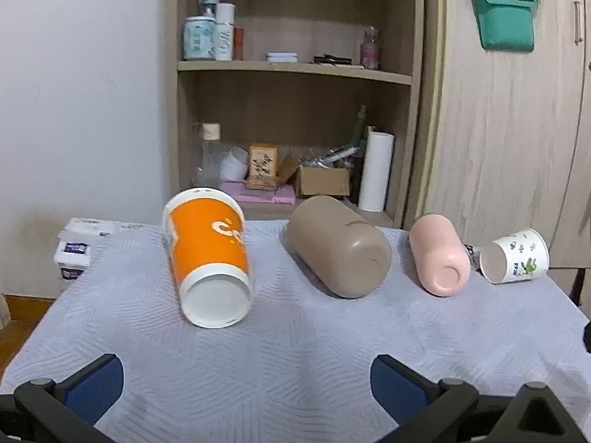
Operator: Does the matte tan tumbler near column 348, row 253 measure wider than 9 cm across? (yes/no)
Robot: no
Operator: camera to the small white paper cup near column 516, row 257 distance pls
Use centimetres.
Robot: 37.1
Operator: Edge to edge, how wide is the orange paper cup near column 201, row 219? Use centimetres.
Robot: 6.4
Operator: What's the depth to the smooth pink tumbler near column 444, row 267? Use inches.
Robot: 13.8
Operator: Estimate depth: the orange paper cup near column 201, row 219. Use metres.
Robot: 0.349
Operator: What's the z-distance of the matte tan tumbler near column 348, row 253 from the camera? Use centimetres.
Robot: 33.3
